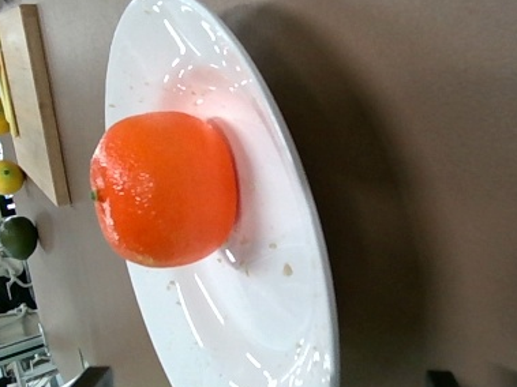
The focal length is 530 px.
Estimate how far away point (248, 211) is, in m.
0.241
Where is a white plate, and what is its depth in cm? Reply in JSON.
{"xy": [240, 320], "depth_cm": 27.2}
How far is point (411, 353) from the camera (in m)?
0.177
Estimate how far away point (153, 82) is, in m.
0.261
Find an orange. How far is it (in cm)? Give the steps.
Location: (164, 188)
Edge pixels: (154, 112), (174, 266)
Size in pixels = √((174 − 154)² + (266 − 112)²) = 155 px
Real size ≈ 6.9 cm
Depth = focal length × real size / size in pixels = 530 × 6.9 / 155 = 23.6 cm
